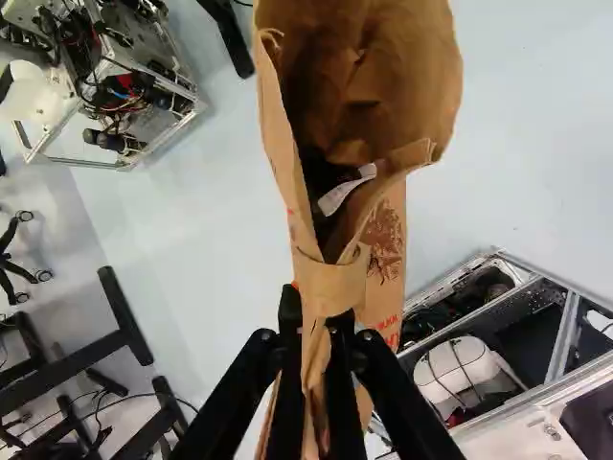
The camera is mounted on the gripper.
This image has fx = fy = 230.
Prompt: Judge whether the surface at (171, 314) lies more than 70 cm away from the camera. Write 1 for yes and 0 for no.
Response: 1

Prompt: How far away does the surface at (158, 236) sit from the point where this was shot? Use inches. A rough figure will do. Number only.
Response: 44

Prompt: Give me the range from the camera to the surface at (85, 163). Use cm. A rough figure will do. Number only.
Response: 81

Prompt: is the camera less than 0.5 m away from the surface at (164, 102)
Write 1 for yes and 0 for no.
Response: 0

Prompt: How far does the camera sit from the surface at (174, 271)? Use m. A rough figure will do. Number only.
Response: 1.13

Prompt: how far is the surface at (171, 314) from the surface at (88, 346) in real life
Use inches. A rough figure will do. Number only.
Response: 14

